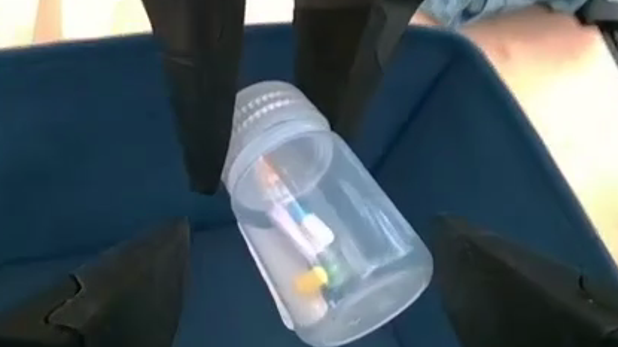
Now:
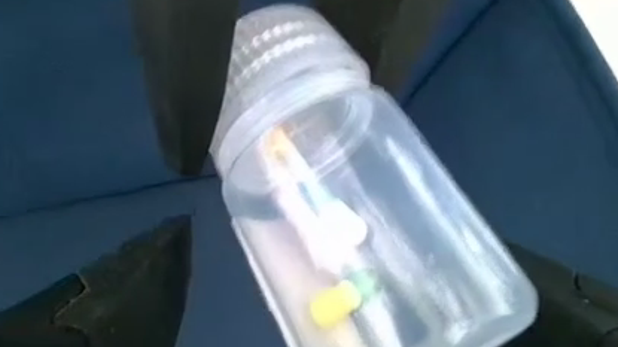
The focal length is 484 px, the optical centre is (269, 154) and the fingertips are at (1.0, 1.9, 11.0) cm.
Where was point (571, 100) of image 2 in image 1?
[506, 152]
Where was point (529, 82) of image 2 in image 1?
[474, 139]
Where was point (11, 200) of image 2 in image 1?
[43, 241]
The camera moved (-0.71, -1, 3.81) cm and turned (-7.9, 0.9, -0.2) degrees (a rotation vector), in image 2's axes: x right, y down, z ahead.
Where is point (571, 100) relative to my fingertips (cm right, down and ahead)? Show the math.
Same point in image 1: (506, 152)
Lens distortion: small
Without the rotation = (506, 152) rotated by (7.9, -0.9, 0.2) degrees = (499, 86)
Disparity in x = 499 − 571 = -72 px
Pixels from centre = 499 − 269 = 230 px
Depth = (focal length × move right − pixels from centre × move ahead) / disparity = (484 × (-0.71) − 230 × 3.81) / (-72) = (-343.64 − 876.3) / (-72) = -1219.94 / (-72) = 16.9 cm
Right of the camera ≈ 10.7 cm
Down from the camera ≈ -1.9 cm
From the fingertips = (right, down, depth) − fingertips = (10.7, -1.9, 16.9) − (1.0, 1.9, 11.0) = (9.7, -3.8, 5.9) cm
Between the fingers? no
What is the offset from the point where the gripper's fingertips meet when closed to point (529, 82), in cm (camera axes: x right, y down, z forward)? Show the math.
Same point in image 1: (474, 139)
Lens distortion: small
Without the rotation = (474, 139) rotated by (7.9, -0.9, 0.2) degrees = (468, 73)
Disparity in x = 468 − 529 = -61 px
Pixels from centre = 468 − 269 = 199 px
Depth = (focal length × move right − pixels from centre × move ahead) / disparity = (484 × (-0.71) − 199 × 3.81) / (-61) = (-343.64 − 758.19) / (-61) = -1101.83 / (-61) = 18.1 cm
Right of the camera = (x − centre x) × depth / focal length = (529 − 269) × 18.1 / 484 = 9.7 cm
Down from the camera = (y − centre y) × depth / focal length = (82 − 154) × 18.1 / 484 = -2.7 cm
From the fingertips = (right, down, depth) − fingertips = (9.7, -2.7, 18.1) − (1.0, 1.9, 11.0) = (8.7, -4.6, 7.1) cm
Between the fingers? no
